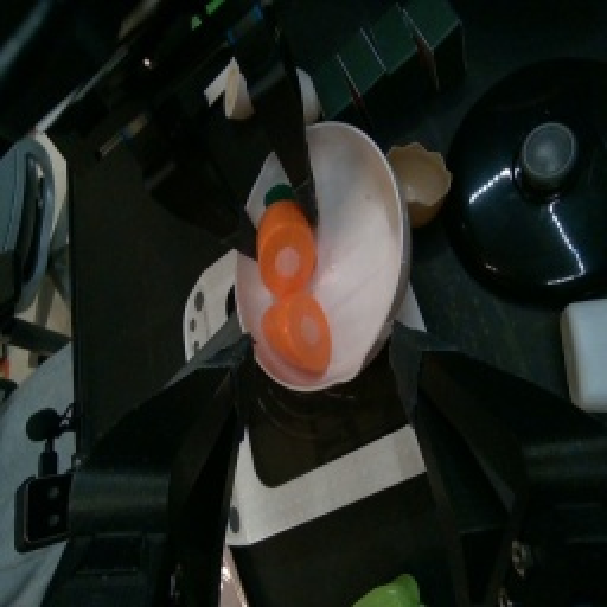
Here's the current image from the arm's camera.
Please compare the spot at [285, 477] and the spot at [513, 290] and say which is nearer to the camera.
The closer one is the spot at [513, 290].
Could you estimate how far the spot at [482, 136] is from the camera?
It's about 197mm away.
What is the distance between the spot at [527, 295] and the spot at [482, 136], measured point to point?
Straight line: 67mm.
